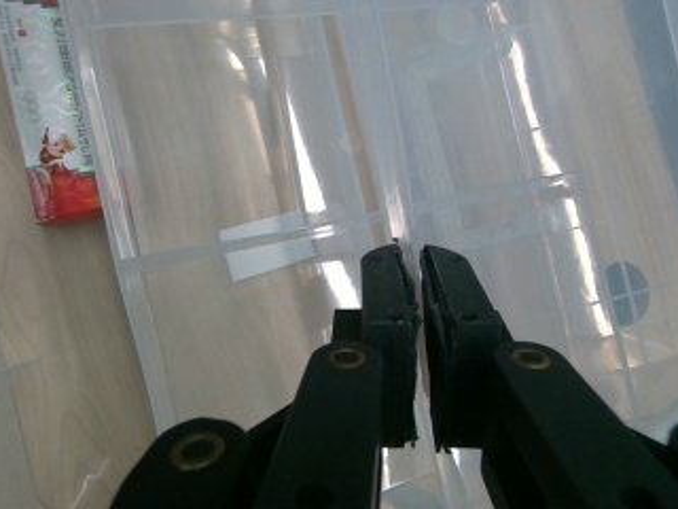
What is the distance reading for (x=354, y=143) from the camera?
0.303m

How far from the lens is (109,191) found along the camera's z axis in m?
0.265

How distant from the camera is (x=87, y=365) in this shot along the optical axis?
0.257 meters

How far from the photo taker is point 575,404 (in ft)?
0.195

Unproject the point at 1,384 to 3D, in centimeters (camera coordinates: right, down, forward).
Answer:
(-17.4, 6.7, 24.8)

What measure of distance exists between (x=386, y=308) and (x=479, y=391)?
2.2 centimetres

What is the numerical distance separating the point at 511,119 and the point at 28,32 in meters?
0.298

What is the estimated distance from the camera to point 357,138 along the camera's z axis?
304mm

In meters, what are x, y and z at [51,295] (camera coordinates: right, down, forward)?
(-0.153, 0.022, 0.256)

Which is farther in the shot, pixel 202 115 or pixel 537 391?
pixel 202 115

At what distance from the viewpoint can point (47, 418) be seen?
251 mm

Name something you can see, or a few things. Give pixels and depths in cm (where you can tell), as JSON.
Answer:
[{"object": "carton", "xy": [49, 117], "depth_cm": 26.1}, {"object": "lid", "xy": [558, 160]}]

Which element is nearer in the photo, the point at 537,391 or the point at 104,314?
the point at 537,391

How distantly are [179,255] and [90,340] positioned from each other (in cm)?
6.5

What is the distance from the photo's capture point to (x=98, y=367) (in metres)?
0.258

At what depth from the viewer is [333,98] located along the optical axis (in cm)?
30.3

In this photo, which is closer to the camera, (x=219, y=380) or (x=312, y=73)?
(x=219, y=380)

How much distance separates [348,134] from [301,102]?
0.117ft
